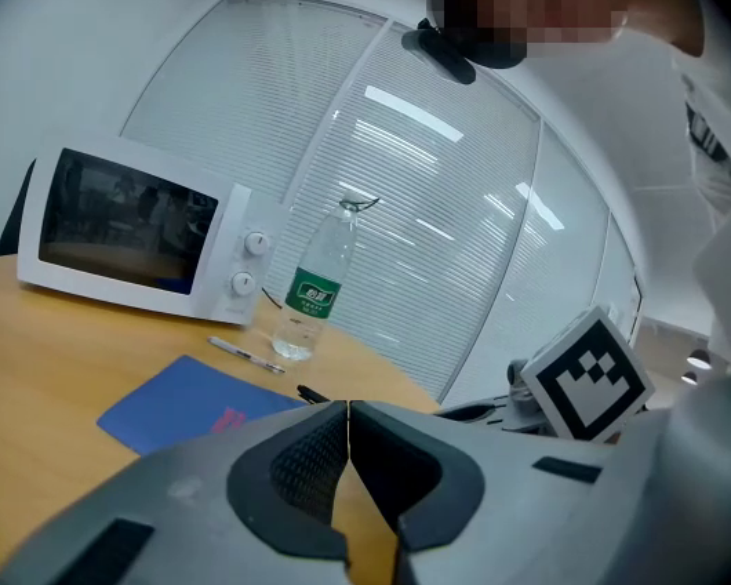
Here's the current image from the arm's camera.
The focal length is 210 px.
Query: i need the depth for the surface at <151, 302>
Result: 9.0 inches
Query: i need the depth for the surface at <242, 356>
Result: 11.2 inches
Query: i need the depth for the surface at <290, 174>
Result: 29.2 inches
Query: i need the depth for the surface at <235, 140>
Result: 26.3 inches
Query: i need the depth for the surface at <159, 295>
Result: 9.3 inches
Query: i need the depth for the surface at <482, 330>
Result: 40.3 inches
